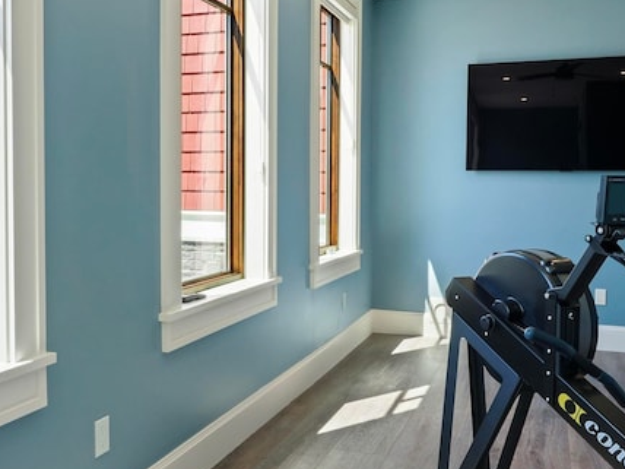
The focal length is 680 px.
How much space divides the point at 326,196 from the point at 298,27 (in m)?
1.46

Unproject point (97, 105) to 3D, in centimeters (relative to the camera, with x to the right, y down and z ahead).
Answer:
(-67, -40, 208)

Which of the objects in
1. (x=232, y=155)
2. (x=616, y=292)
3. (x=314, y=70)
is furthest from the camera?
(x=616, y=292)

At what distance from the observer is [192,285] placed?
294 centimetres

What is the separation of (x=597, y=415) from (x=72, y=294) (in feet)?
4.86

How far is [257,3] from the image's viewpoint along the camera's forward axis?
3.30m

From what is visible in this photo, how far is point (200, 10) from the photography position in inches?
117

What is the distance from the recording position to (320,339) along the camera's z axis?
4.32 m

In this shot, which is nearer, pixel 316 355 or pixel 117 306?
pixel 117 306

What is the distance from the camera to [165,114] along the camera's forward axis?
2440mm

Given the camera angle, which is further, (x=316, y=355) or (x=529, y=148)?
(x=529, y=148)

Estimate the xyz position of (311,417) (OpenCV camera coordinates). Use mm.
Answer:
(-6, 940, 3540)

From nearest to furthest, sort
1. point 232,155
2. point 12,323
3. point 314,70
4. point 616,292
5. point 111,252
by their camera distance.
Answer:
point 12,323, point 111,252, point 232,155, point 314,70, point 616,292

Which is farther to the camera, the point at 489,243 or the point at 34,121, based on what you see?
the point at 489,243

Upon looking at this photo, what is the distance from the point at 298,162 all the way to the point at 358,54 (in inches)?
60.4

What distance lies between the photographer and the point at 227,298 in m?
2.92

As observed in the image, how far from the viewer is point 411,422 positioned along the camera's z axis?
11.5 feet

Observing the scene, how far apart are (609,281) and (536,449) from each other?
2261 mm

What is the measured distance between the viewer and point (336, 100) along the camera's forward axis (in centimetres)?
494

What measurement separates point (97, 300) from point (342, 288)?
281 centimetres

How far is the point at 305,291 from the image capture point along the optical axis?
404 cm

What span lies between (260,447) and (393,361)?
1776 millimetres

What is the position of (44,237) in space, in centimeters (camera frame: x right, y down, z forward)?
(-75, 1, 187)
